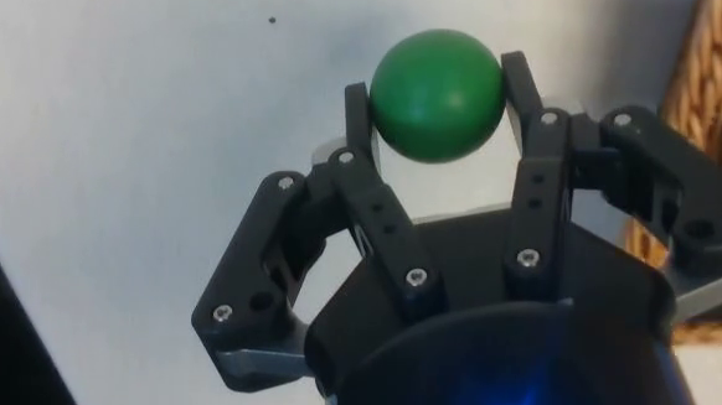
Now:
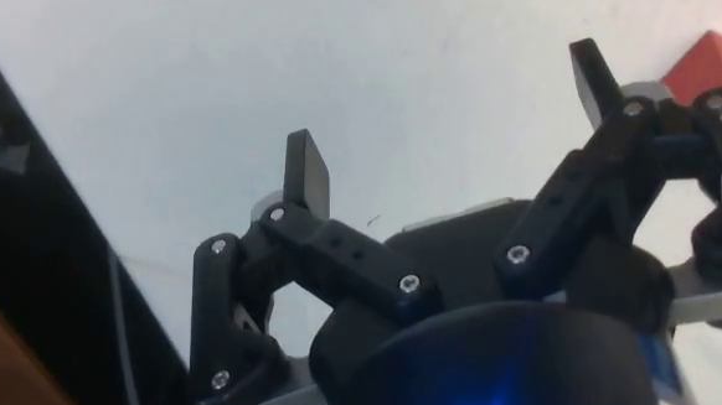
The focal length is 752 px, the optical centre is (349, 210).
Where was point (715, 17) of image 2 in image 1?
out of view
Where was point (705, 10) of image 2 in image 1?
out of view
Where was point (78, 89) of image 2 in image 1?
[141, 390]
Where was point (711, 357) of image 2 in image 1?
out of view
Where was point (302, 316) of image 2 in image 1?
out of view
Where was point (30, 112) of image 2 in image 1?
out of view
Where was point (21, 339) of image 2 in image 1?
out of view
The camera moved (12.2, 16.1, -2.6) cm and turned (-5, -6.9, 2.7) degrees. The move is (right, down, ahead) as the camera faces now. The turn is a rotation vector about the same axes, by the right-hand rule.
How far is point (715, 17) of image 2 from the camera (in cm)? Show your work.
Match in image 1: out of view, so can't triangulate
Estimated depth ≈ 44.6 cm
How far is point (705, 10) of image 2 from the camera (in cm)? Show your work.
Match in image 1: out of view, so can't triangulate
Estimated depth ≈ 44.3 cm
